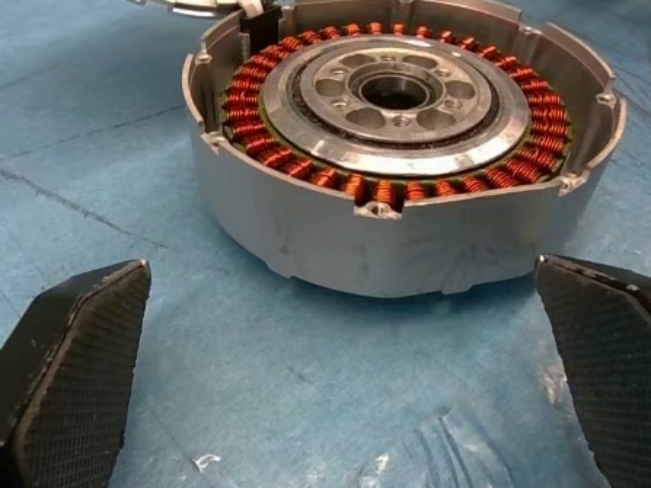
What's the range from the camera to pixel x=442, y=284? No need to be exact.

~11 cm

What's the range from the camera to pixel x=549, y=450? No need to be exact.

~10 cm

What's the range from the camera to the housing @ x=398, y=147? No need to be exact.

~12 cm

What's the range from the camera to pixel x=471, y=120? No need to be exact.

~13 cm

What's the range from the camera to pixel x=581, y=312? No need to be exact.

~9 cm

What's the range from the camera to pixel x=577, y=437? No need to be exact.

~10 cm

